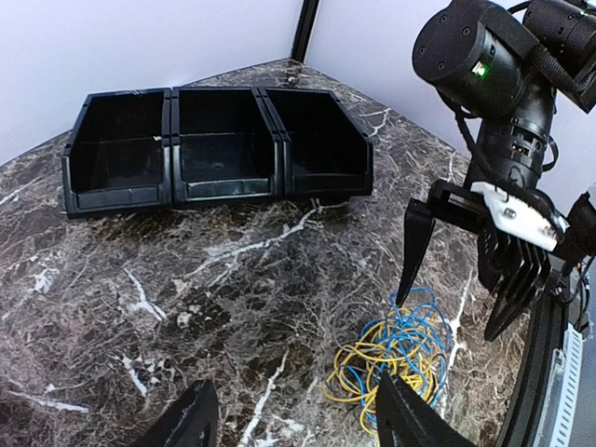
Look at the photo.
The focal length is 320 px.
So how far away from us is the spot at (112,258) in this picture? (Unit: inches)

The camera is 11.6 in from the spot at (112,258).

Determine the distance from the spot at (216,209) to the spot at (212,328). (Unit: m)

It comes to 0.146 m.

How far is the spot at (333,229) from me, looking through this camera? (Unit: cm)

Approximately 38.2 cm.

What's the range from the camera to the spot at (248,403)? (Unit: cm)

Approximately 23.5 cm.

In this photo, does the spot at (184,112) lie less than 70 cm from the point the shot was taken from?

yes

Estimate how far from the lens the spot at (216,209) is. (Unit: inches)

About 14.4 in from the camera.

